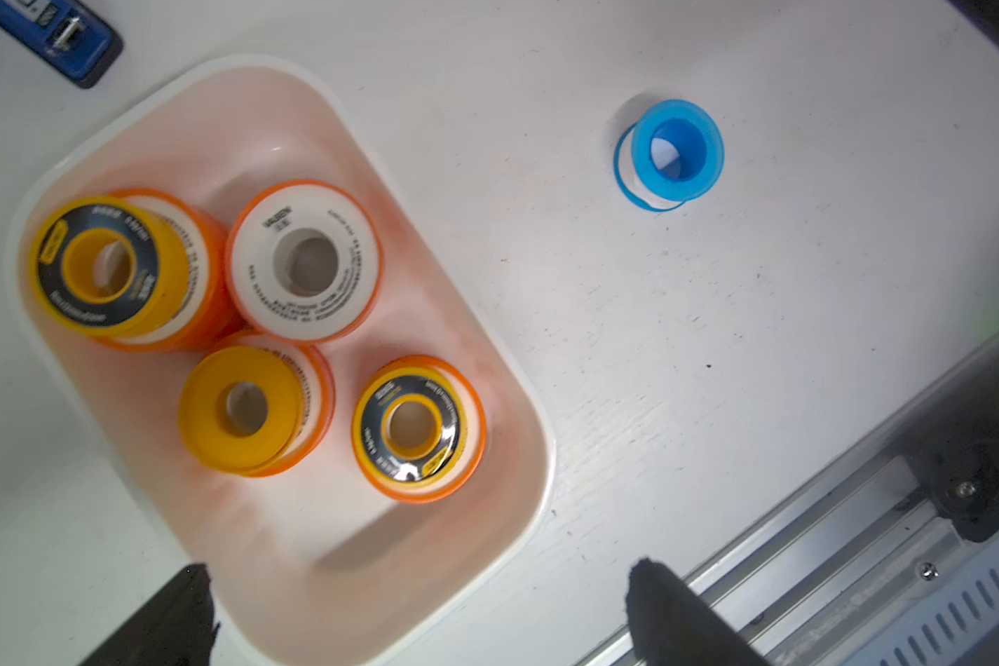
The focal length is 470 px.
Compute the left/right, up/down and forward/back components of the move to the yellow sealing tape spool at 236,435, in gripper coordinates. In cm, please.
Go 9.7 centimetres left, 6.1 centimetres down and 11.8 centimetres forward.
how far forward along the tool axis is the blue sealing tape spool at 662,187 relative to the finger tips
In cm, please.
20.1 centimetres in the pointing direction.
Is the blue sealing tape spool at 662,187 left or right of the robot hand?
Going by the photo, right.
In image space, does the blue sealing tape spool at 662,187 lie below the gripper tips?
No.
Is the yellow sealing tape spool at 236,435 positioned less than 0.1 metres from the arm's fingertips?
no
